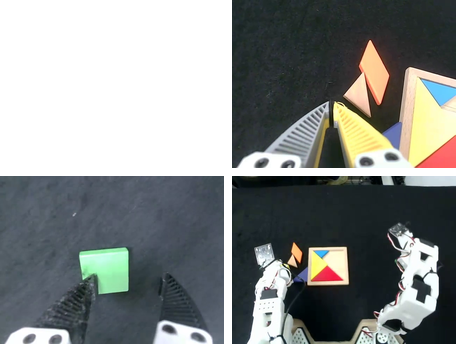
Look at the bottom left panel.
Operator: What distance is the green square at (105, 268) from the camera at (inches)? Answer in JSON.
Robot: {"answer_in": 4.6}
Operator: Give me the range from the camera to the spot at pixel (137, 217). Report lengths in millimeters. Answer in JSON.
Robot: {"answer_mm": 115}
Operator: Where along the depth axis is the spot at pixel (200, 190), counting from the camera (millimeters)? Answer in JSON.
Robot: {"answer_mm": 115}
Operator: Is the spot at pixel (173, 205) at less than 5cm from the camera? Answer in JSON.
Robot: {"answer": false}
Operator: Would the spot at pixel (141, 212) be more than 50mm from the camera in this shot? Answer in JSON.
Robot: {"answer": true}
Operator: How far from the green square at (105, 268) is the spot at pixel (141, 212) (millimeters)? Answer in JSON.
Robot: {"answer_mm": 48}
